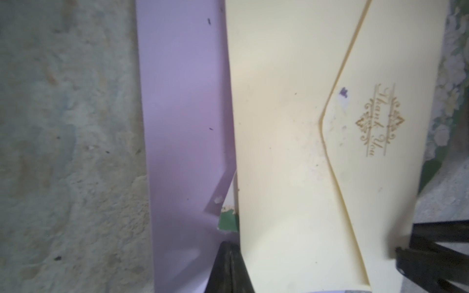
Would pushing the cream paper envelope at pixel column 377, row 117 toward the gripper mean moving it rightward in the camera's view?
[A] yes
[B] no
[B] no
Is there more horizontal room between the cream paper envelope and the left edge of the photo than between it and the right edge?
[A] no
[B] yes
[B] yes
